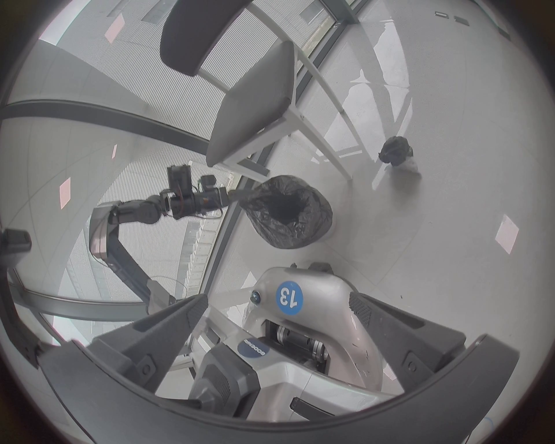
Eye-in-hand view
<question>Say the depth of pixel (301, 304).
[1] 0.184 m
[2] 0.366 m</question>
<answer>[2]</answer>
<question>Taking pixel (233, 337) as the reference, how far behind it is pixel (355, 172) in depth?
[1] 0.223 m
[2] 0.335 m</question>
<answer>[1]</answer>
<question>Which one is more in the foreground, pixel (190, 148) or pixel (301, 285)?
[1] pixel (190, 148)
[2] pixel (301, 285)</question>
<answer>[2]</answer>
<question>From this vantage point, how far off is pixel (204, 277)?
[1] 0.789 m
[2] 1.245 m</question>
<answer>[2]</answer>
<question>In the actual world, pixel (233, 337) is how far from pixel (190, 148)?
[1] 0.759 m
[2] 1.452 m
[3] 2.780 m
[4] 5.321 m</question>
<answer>[1]</answer>
